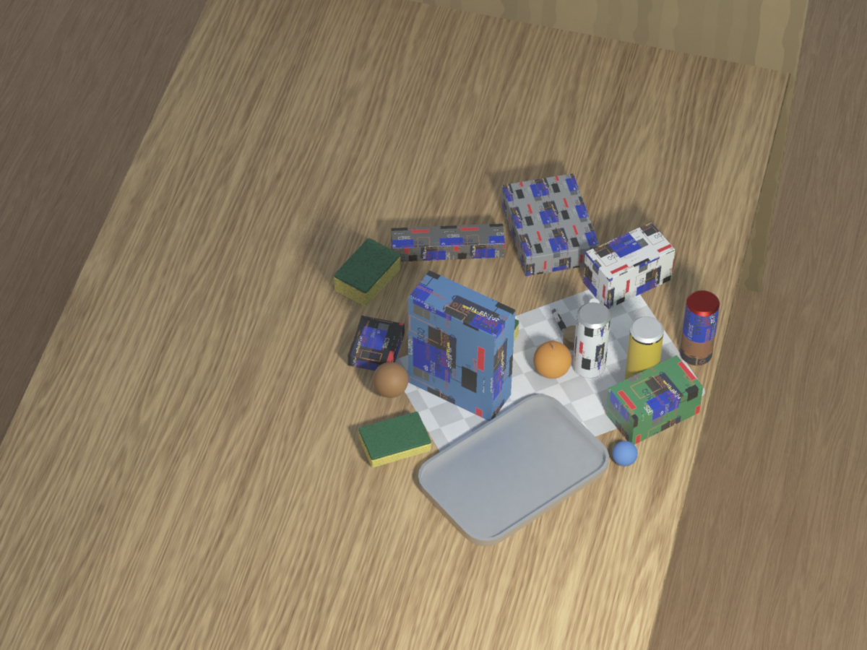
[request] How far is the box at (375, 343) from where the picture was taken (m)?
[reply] 4.09
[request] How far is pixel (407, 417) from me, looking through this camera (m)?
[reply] 4.00
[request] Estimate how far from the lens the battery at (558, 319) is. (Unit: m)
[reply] 4.15
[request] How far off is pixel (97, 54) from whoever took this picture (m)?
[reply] 5.40
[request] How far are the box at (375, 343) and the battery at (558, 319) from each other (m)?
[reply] 0.31
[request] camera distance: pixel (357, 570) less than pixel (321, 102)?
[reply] Yes.
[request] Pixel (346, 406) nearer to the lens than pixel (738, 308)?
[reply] Yes.
